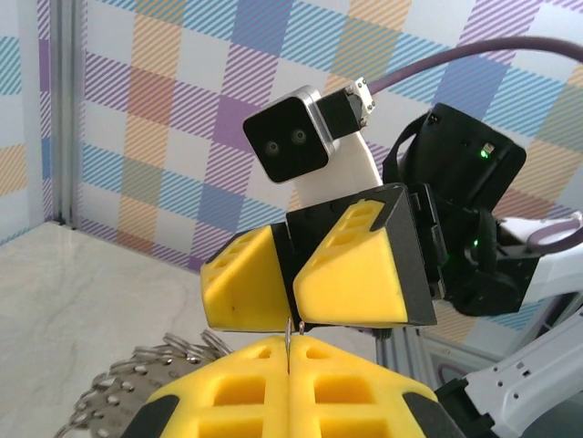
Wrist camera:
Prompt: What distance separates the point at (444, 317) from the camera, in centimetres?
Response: roughly 73.0 cm

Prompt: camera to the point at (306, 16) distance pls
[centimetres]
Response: roughly 57.5 cm

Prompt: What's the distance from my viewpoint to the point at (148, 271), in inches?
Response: roughly 27.1 in

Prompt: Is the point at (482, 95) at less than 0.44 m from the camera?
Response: no

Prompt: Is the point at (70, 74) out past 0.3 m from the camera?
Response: yes

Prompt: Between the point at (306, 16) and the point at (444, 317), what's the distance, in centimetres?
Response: roughly 62.3 cm

